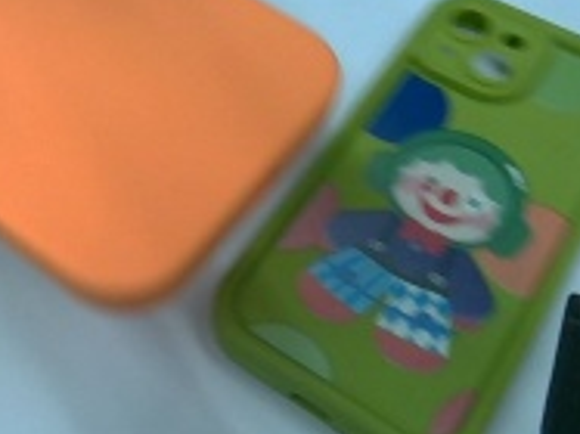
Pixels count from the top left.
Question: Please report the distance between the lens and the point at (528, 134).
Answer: 8.6 inches

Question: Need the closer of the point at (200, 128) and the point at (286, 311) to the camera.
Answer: the point at (200, 128)

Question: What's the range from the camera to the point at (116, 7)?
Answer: 5.5 inches

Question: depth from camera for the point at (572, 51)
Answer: 9.3 inches

